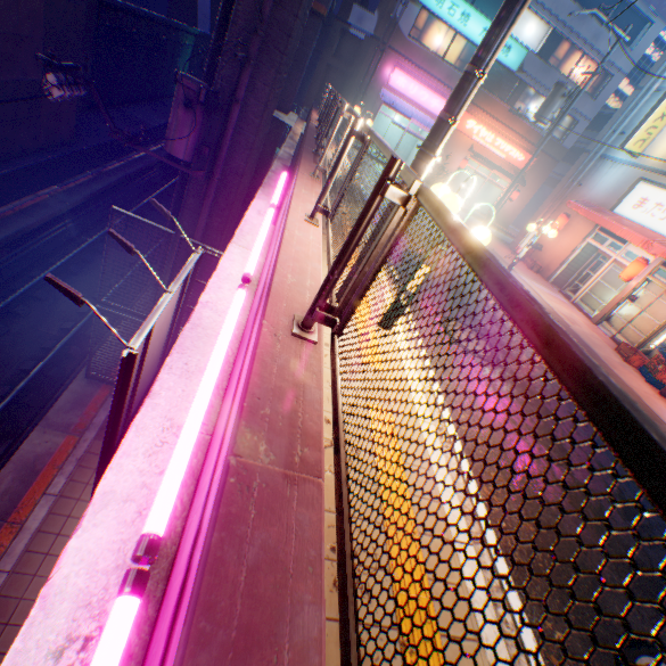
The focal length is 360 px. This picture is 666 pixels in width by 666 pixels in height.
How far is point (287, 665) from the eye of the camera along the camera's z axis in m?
1.17

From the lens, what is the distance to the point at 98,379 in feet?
31.2

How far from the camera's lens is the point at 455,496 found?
3592 mm

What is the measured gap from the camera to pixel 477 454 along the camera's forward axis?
15.3 ft

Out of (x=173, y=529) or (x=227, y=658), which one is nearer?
(x=227, y=658)

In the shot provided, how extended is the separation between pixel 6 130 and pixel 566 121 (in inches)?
1308

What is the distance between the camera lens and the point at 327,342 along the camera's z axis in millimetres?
4660

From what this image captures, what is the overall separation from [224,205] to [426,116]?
21.1 meters

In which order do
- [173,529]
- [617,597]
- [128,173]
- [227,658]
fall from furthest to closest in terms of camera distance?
[128,173], [617,597], [173,529], [227,658]

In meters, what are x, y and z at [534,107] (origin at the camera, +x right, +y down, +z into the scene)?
(14.42, -16.11, 26.08)

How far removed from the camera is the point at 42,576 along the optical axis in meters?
6.29

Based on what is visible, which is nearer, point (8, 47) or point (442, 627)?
point (442, 627)

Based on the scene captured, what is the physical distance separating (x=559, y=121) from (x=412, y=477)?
2089cm

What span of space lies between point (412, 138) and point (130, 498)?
32.9 meters

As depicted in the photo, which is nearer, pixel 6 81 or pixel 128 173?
pixel 6 81

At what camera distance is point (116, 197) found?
61.9 ft

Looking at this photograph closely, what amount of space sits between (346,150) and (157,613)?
14.5ft

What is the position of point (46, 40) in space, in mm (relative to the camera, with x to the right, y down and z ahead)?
(-11647, -11875, 14992)

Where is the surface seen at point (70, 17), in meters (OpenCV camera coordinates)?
(-11.26, -13.50, 15.81)

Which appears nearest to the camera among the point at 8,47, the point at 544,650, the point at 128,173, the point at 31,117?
the point at 544,650

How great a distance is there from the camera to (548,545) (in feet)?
13.0

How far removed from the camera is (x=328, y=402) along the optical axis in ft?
12.4

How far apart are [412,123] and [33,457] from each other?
1116 inches
